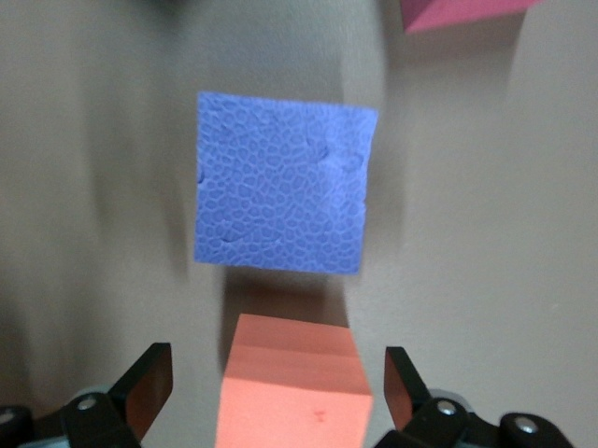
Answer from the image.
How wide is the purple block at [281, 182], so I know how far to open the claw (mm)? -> ~59mm.
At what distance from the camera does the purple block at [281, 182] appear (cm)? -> ~12.6cm.
